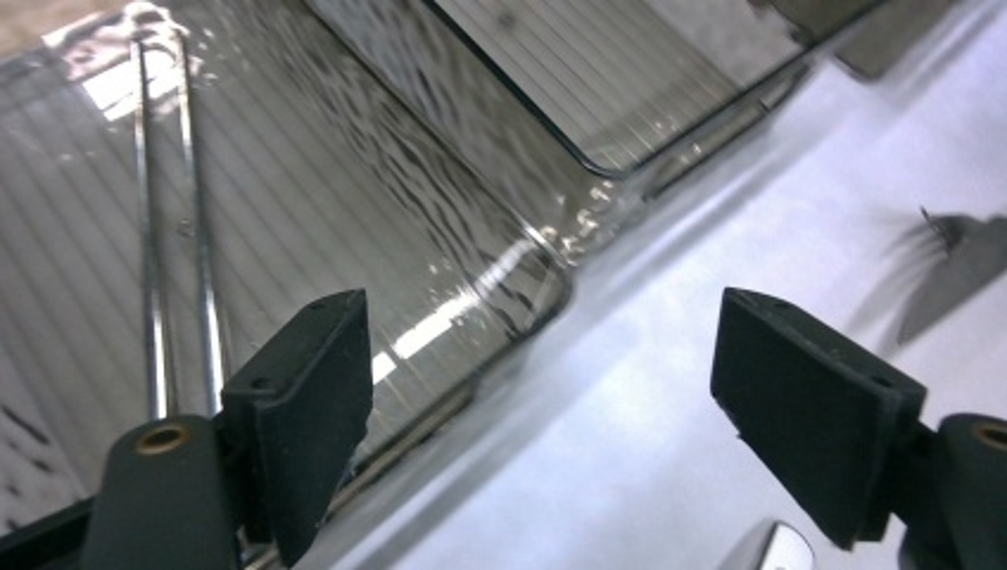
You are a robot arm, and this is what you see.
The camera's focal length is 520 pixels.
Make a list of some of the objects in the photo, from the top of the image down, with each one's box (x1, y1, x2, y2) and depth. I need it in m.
- clear plastic tray: [0, 0, 570, 534]; 0.223 m
- metal chopstick: [176, 31, 226, 413]; 0.189 m
- metal chopstick: [131, 38, 176, 420]; 0.182 m

